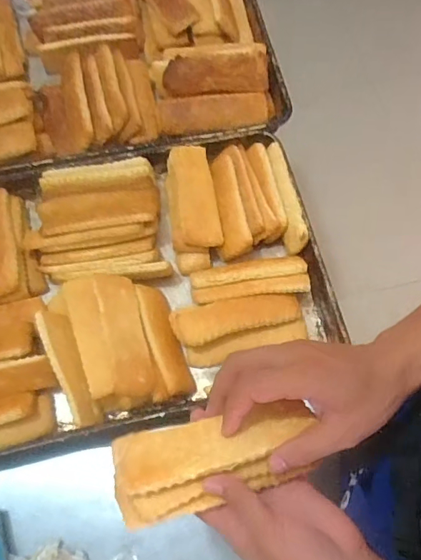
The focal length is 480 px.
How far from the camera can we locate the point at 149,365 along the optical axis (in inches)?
23.60

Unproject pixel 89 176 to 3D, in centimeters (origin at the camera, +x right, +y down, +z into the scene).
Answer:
(-17.5, -14.7, 74.0)

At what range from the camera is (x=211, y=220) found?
26.94 inches

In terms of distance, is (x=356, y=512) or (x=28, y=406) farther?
(x=28, y=406)

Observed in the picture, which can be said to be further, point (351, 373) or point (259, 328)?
point (259, 328)

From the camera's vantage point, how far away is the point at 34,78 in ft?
3.051

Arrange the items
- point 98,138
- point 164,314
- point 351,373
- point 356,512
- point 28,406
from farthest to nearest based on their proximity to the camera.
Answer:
point 98,138 > point 164,314 > point 28,406 > point 356,512 > point 351,373

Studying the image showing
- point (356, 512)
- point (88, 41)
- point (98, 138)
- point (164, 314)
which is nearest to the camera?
point (356, 512)

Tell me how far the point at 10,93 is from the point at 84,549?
675 mm

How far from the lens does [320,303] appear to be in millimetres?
676

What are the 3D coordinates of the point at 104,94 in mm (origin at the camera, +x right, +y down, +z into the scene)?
(-163, -285, 810)

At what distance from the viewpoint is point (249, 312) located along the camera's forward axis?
638 millimetres

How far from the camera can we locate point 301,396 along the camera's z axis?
0.343 meters

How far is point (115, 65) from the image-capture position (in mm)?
836

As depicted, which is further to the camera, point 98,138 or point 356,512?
point 98,138

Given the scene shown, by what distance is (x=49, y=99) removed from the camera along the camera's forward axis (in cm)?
87.7

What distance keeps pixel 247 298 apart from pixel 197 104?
344mm

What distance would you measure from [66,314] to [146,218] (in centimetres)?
17.4

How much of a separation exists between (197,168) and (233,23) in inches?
12.80

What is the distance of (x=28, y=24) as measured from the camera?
3.036ft

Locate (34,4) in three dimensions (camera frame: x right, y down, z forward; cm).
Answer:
(-30.6, -47.6, 93.6)

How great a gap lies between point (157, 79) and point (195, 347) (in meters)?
0.470

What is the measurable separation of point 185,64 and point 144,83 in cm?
8.5
